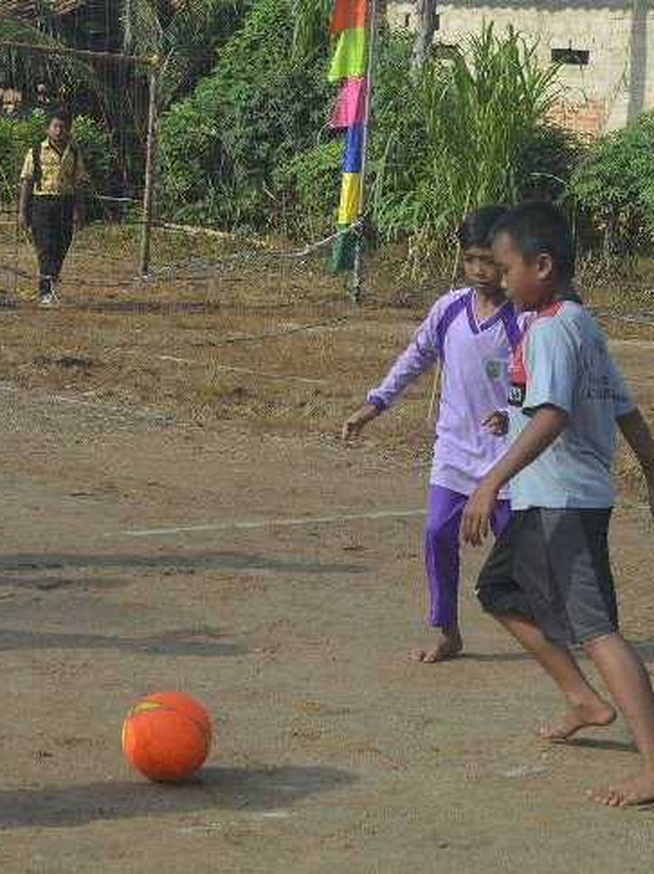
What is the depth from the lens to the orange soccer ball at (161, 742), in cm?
559.0
